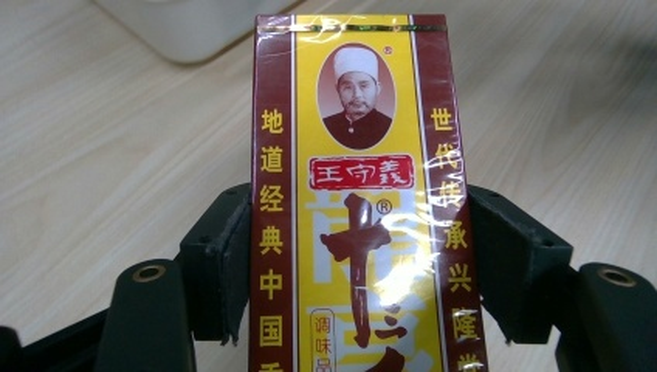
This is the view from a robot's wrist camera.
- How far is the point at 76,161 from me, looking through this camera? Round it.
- 0.18 m
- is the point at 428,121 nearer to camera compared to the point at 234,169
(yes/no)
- yes
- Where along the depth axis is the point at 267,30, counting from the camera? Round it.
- 0.09 m
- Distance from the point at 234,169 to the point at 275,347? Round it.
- 0.12 m
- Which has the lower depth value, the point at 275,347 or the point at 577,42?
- the point at 275,347
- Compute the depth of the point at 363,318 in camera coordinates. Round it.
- 0.07 m
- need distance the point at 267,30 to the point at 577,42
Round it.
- 0.25 m
